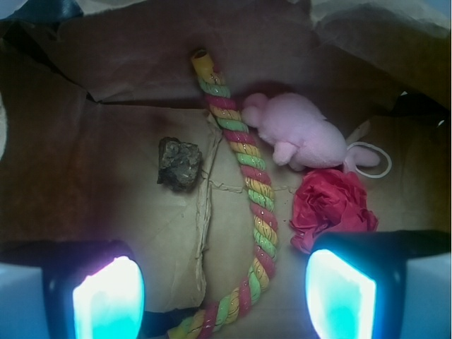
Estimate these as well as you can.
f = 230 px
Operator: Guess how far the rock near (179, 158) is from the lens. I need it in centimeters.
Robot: It's roughly 16 centimeters from the lens.
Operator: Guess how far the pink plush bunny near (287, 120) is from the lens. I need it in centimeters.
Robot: It's roughly 16 centimeters from the lens.
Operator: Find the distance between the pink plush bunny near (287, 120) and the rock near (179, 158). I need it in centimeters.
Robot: Estimated: 8 centimeters.
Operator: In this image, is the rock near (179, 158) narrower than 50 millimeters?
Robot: yep
